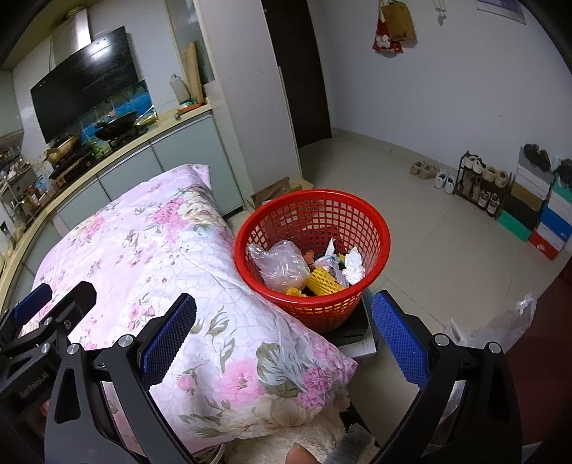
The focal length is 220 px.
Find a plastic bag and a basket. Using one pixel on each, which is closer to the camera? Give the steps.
Plastic bag: pixel (282, 266), depth ≈ 28.2 cm
Basket: pixel (306, 218), depth ≈ 38.0 cm
Depths: 28.2 < 38.0
Closer to the camera: plastic bag
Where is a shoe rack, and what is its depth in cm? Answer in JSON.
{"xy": [463, 173], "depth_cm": 109.2}
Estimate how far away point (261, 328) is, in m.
0.191
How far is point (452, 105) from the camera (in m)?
1.029
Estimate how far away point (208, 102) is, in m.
1.013
